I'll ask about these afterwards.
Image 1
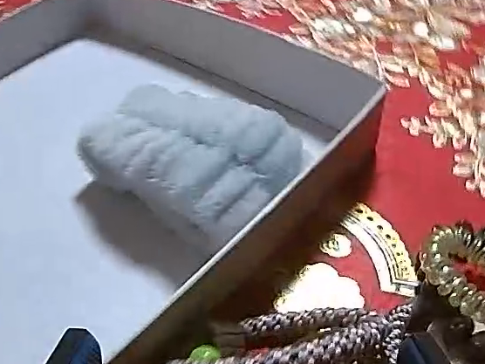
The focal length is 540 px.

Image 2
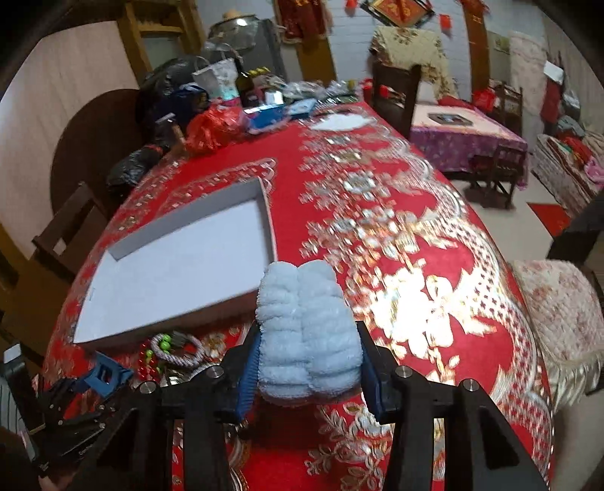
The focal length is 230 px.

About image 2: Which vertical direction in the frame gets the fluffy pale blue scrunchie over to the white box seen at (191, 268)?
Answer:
up
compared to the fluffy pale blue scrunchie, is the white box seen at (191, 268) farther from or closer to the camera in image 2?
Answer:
farther
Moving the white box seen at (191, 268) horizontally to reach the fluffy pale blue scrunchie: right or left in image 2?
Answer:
right
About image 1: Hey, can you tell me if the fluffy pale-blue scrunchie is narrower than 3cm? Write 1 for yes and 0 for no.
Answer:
0
